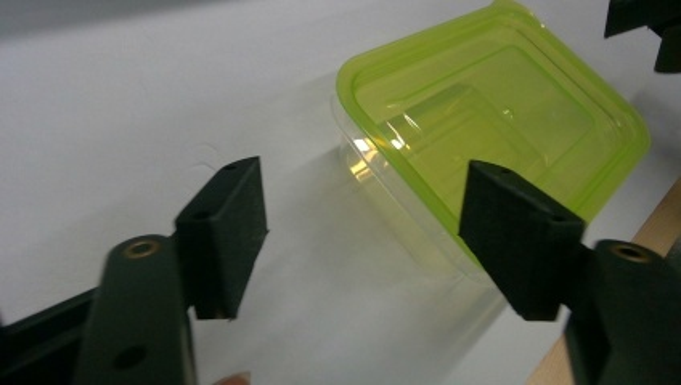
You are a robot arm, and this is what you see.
Operator: Let me know the depth of the surface at 286,316. Measure in cm. Number only.
Robot: 13.8
Operator: Is the distance from the camera to the surface at 408,177 greater than the distance to the lime-green lid located at 500,105? Yes or no?
Robot: no
Operator: Tell me how far it is between the surface at 286,316 and the surface at 16,214. Measure in cm. Number only.
Robot: 10.5
